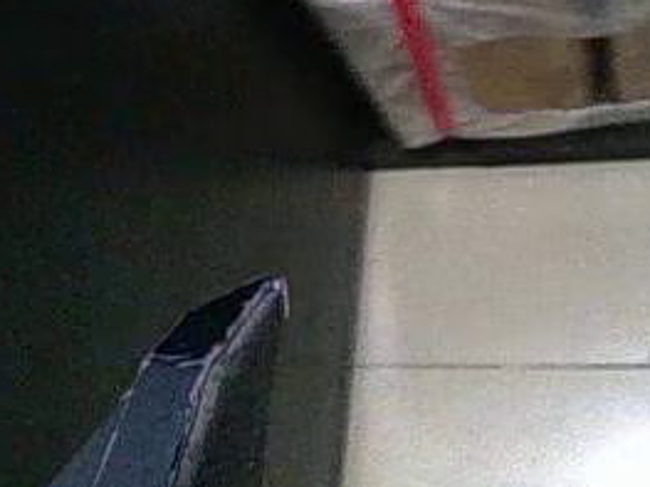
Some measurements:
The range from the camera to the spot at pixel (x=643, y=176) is 75cm.
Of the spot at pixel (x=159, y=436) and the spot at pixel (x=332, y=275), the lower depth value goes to the spot at pixel (x=159, y=436).
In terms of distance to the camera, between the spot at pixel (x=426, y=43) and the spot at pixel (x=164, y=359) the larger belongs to the spot at pixel (x=426, y=43).
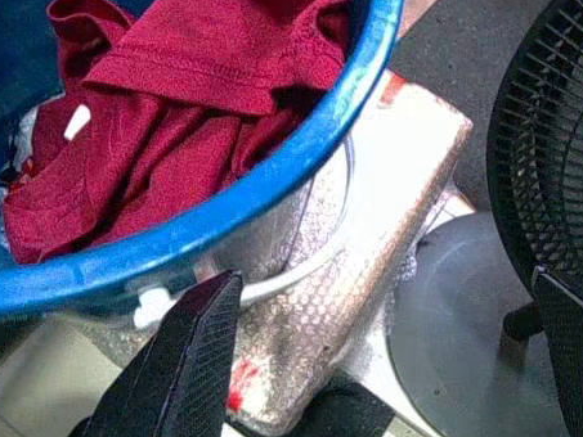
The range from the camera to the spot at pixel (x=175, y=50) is 25cm.
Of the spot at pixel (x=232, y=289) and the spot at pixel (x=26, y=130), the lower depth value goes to the spot at pixel (x=232, y=289).
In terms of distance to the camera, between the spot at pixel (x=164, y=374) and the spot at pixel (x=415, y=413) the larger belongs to the spot at pixel (x=415, y=413).
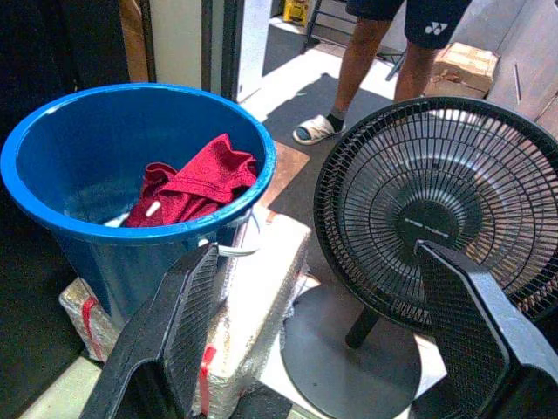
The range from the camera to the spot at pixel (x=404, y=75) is 128cm.
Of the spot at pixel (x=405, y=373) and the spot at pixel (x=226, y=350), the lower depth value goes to the spot at pixel (x=226, y=350).
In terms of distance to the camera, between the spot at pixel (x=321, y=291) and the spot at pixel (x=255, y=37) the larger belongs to the spot at pixel (x=255, y=37).
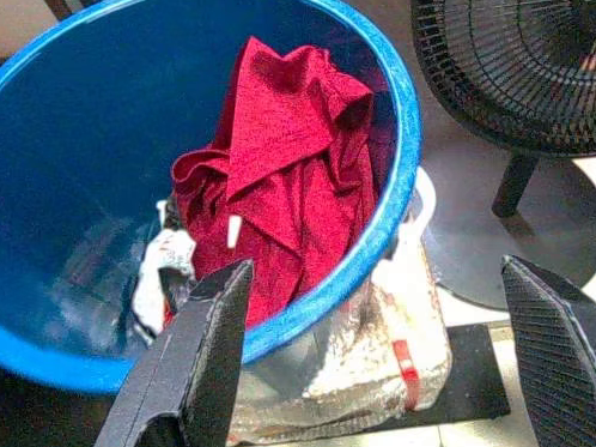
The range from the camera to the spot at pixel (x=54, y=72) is 39cm.
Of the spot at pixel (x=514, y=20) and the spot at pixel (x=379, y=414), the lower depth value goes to the spot at pixel (x=514, y=20).
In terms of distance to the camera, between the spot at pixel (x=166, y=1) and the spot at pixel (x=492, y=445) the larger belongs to the spot at pixel (x=492, y=445).
